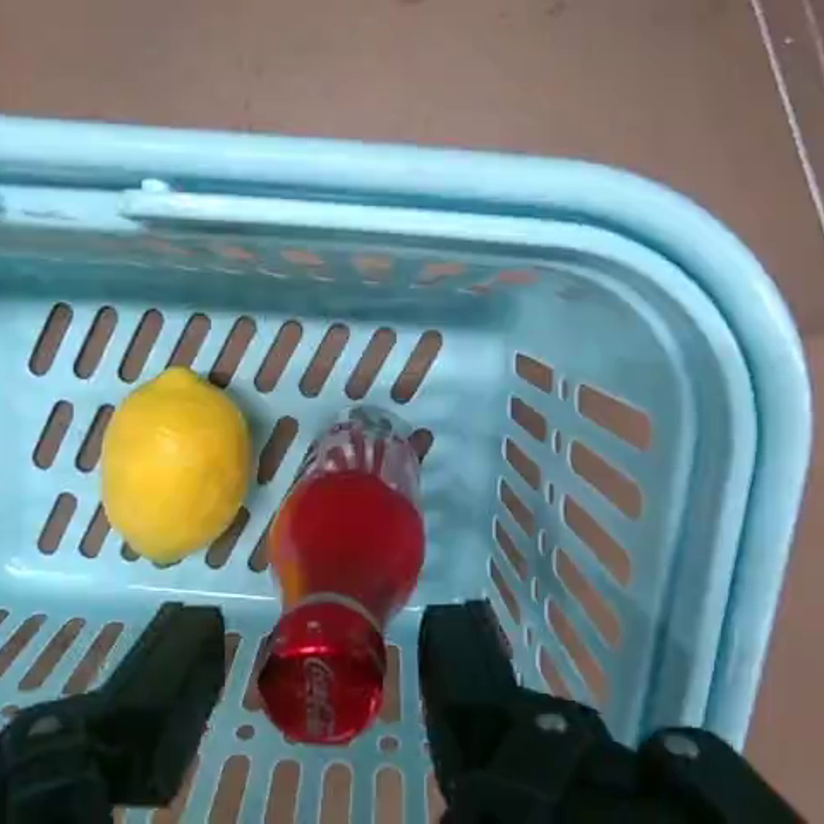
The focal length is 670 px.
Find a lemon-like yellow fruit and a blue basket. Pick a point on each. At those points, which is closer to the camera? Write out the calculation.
Lemon-like yellow fruit: pixel (177, 447), depth ~ 27.0 cm
Blue basket: pixel (593, 351), depth ~ 19.5 cm
Depths: 19.5 < 27.0
Answer: blue basket
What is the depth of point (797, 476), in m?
0.14
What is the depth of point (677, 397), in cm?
15.4
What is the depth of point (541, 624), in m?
0.24
